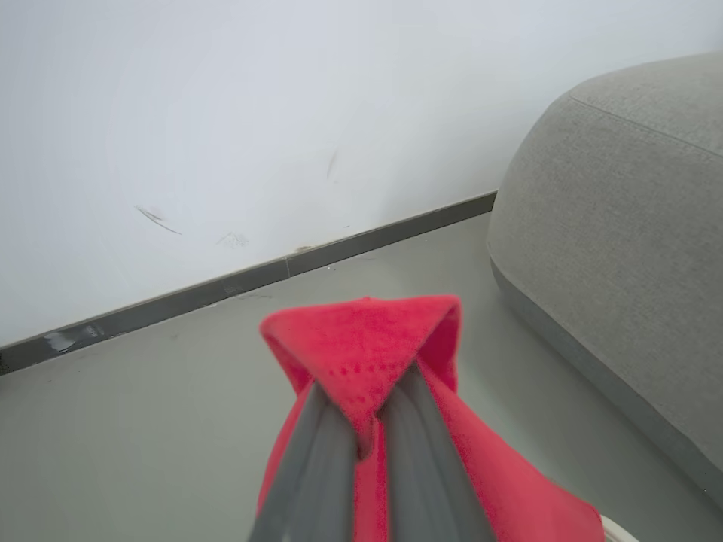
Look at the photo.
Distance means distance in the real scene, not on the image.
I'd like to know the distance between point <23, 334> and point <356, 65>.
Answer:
~65.5 cm
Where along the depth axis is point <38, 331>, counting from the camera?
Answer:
~57.0 cm
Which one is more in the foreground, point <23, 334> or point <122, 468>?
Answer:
point <122, 468>
